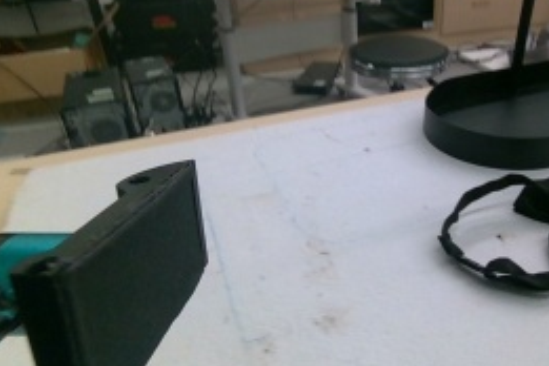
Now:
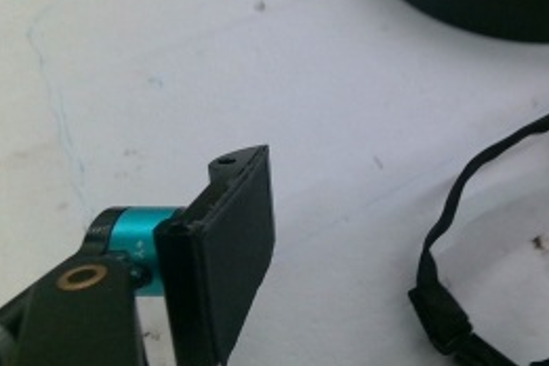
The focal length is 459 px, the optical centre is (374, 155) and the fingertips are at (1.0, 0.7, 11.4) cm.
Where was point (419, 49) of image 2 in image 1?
[448, 169]
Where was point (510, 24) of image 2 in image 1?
[495, 159]
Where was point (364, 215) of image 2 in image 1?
[418, 222]
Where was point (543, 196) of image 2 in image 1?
[504, 222]
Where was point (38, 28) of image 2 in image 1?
[259, 152]
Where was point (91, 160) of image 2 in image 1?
[291, 199]
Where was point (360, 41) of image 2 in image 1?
[417, 165]
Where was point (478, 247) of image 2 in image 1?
[471, 235]
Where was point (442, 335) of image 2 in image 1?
[453, 252]
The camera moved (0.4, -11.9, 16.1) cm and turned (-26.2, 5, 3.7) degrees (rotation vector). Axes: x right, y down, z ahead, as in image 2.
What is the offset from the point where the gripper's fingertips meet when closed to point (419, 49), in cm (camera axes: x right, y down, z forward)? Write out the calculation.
In image 1: (448, 169)
Lens distortion: small
Corrected for the turn = (448, 169) rotated by (26.2, -5, -3.7) degrees = (405, -57)
Parallax in y = -57 − 49 = -106 px
Pixels from centre = -57 − 155 = -212 px
Depth = (focal length × move down − pixels from centre × move ahead) ÷ parallax = (459 × (-11.9) − (-212) × 16.1) ÷ (-106) = (-5462.1 − (-3413.2)) ÷ (-106) = -2048.9 ÷ (-106) = 19.3 cm
Right of the camera = (x − centre x) × depth ÷ focal length = (419 − 374) × 19.3 ÷ 459 = 1.9 cm
Down from the camera = (y − centre y) × depth ÷ focal length = (49 − 155) × 19.3 ÷ 459 = -4.5 cm
From the fingertips = (right, down, depth) − fingertips = (1.9, -4.5, 19.3) − (1.0, 0.7, 11.4) = (0.9, -5.2, 7.9) cm
If I closed now, would that point be between the fingertips? no
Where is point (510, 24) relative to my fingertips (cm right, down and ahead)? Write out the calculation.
In image 1: (495, 159)
Lens distortion: small
Corrected for the turn = (495, 159) rotated by (26.2, -5, -3.7) degrees = (456, -71)
Parallax in y = -71 − 24 = -95 px
Pixels from centre = -71 − 155 = -226 px
Depth = (focal length × move down − pixels from centre × move ahead) ÷ parallax = (459 × (-11.9) − (-226) × 16.1) ÷ (-95) = (-5462.1 − (-3638.6)) ÷ (-95) = -1823.5 ÷ (-95) = 19.2 cm
Right of the camera = (x − centre x) × depth ÷ focal length = (510 − 374) × 19.2 ÷ 459 = 5.7 cm
Down from the camera = (y − centre y) × depth ÷ focal length = (24 − 155) × 19.2 ÷ 459 = -5.5 cm
From the fingertips = (right, down, depth) − fingertips = (5.7, -5.5, 19.2) − (1.0, 0.7, 11.4) = (4.7, -6.2, 7.8) cm
If I closed now, would that point be between the fingertips? no
